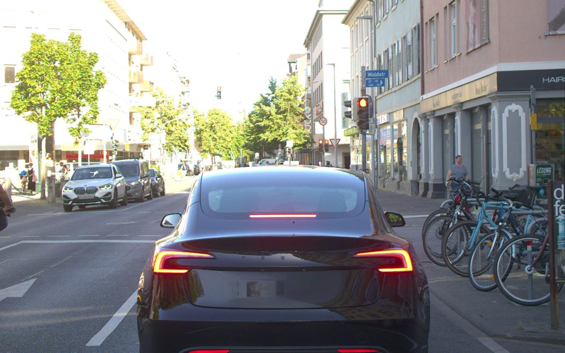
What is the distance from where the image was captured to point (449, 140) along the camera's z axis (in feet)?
122

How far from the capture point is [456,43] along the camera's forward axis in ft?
115

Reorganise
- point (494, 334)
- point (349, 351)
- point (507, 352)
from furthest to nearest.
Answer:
point (494, 334) > point (507, 352) > point (349, 351)

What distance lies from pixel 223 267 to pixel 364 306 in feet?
2.71

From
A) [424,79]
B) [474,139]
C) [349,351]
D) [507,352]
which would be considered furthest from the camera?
[424,79]

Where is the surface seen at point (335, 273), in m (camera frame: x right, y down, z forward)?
(0.31, 0.57, 5.72)

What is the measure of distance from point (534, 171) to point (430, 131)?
40.9 ft

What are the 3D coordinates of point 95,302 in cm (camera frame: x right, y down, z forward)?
(-198, 138, 1078)

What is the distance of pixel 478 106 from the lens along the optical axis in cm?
3117

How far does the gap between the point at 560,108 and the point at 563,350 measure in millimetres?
21301

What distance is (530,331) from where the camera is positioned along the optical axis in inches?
341

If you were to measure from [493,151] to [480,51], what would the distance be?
3.10 meters

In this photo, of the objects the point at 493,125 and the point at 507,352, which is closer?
the point at 507,352

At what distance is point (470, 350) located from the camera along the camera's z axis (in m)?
8.07

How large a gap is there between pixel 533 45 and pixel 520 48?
355 mm

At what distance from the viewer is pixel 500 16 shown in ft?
92.2

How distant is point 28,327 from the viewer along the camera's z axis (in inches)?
368

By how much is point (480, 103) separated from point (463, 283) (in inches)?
766

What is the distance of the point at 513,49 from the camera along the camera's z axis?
27.2 m

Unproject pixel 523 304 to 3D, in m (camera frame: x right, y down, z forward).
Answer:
(2.40, 1.29, 9.97)

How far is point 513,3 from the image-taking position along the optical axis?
27.1m

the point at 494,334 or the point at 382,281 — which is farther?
the point at 494,334

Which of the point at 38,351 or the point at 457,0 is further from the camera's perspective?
the point at 457,0
